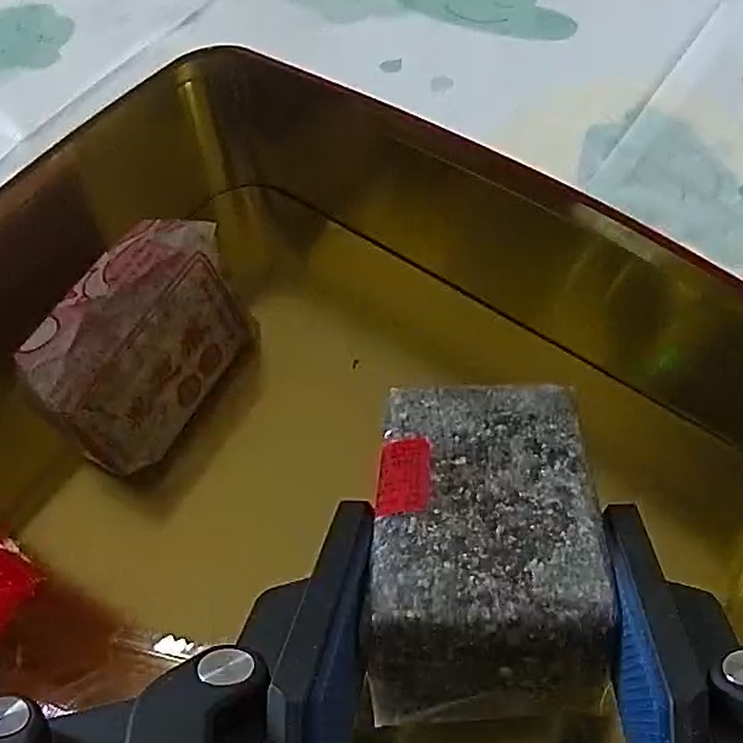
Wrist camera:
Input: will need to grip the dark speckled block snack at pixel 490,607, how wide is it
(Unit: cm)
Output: 3.2 centimeters
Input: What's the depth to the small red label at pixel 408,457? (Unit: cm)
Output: 11.3 centimeters
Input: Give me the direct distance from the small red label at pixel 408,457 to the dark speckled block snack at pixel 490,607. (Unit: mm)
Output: 27 millimeters
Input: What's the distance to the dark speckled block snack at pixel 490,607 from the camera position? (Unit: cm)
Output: 9.6 centimeters
